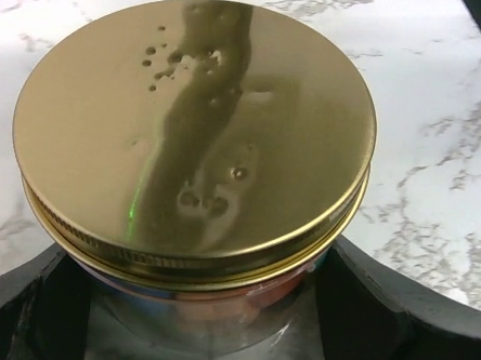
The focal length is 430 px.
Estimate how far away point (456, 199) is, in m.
0.17
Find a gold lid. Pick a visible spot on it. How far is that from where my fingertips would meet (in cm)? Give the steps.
Where the fingertips would meet: pixel (207, 238), depth ≈ 14.9 cm
Gold lid: pixel (195, 135), depth ≈ 9.1 cm
Forward = object depth - fingertip depth = 9.1 - 14.9 = -5.8 cm
Right of the fingertips ≈ -0.2 cm
Down from the fingertips ≈ -2.9 cm
Total distance = √(forward² + right² + down²) = √((-5.8)² + (-0.2)² + (-2.9)²) = 6.5 cm
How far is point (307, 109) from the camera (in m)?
0.09
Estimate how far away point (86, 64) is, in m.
0.10
